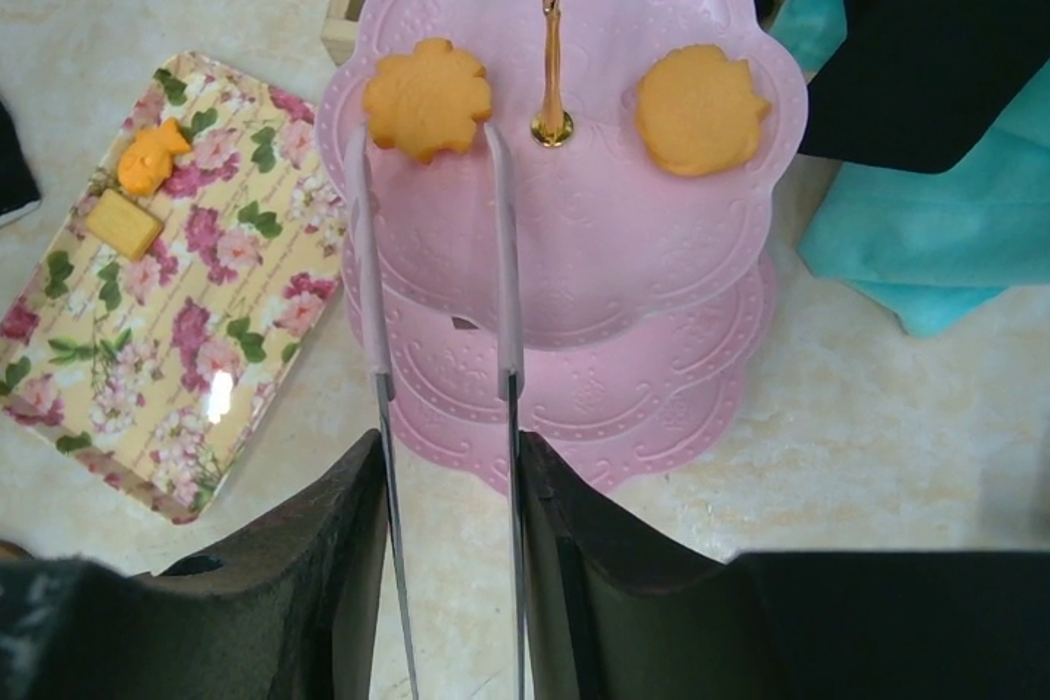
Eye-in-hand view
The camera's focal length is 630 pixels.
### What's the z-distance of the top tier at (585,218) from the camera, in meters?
In camera coordinates, the top tier at (585,218) has a depth of 0.208 m.

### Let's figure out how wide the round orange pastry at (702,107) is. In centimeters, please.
The real-world width of the round orange pastry at (702,107) is close to 3.9 cm.

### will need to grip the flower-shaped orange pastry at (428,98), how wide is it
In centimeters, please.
The real-world width of the flower-shaped orange pastry at (428,98) is close to 4.3 cm.

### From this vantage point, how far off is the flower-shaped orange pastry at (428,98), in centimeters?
The distance from the camera to the flower-shaped orange pastry at (428,98) is 20.8 cm.

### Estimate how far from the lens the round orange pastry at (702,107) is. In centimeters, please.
Seen from the camera, the round orange pastry at (702,107) lies at a depth of 19.4 cm.

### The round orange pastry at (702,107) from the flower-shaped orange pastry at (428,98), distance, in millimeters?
The 3D distance between the round orange pastry at (702,107) and the flower-shaped orange pastry at (428,98) comes to 87 mm.

